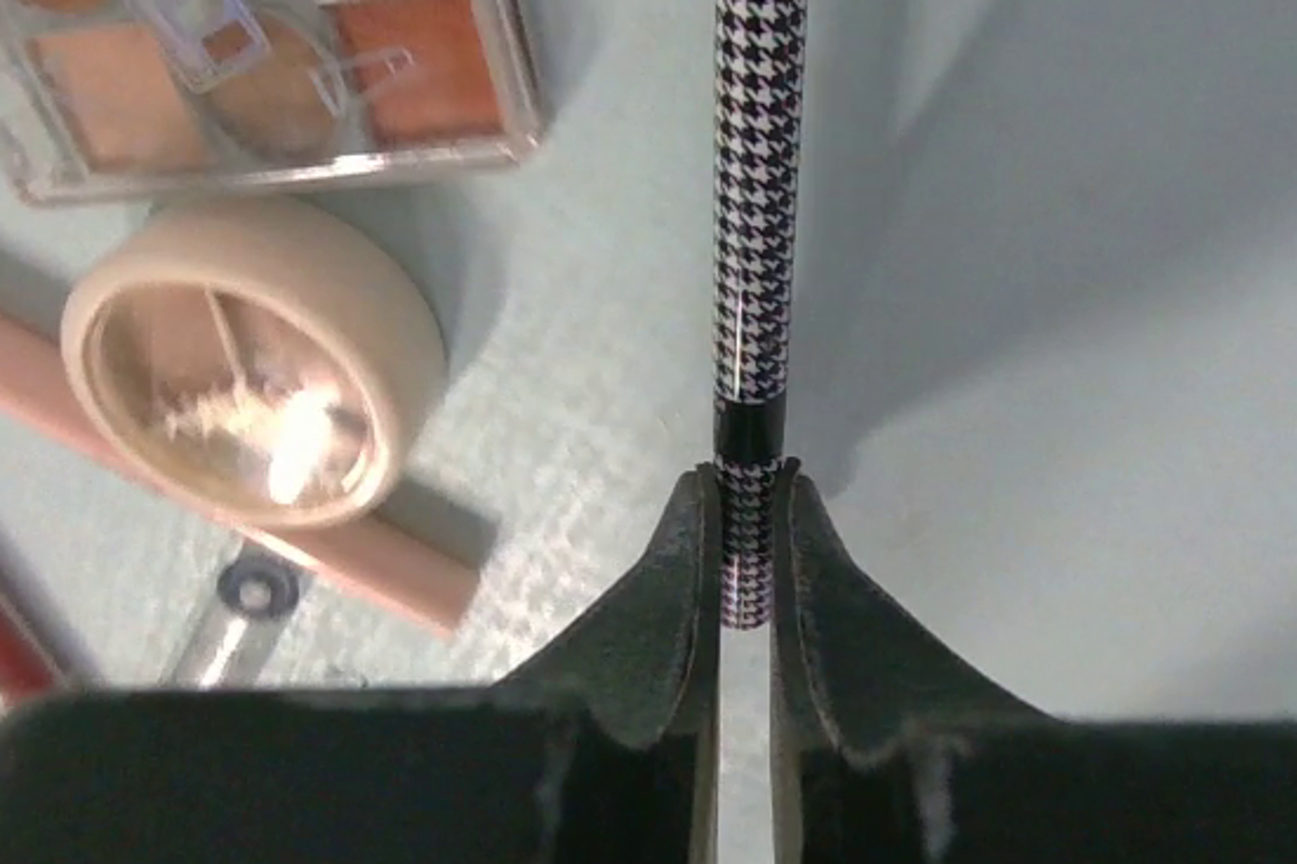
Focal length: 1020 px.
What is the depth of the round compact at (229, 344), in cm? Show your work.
True span ≈ 4.6 cm
Endpoints: (88, 276), (414, 435)
Span in the image = sqrt((414 - 88)^2 + (435 - 276)^2) = 363 px
Distance from the camera = focal length * true span / span in the image = 1020 * 4.6 / 363 = 12.9 cm
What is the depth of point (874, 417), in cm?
15.4
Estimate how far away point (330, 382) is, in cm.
14.1
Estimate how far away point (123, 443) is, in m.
0.15
